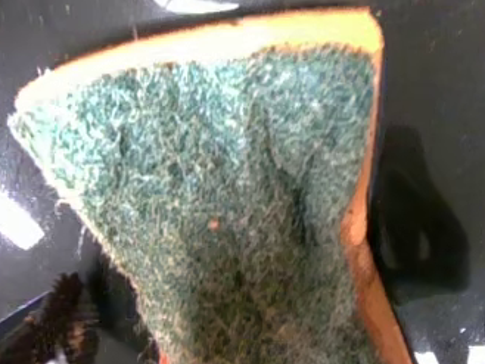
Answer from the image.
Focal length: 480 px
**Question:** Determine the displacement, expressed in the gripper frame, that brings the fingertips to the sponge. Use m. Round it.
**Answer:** left: 0.01 m / up: 0.04 m / back: 0.01 m

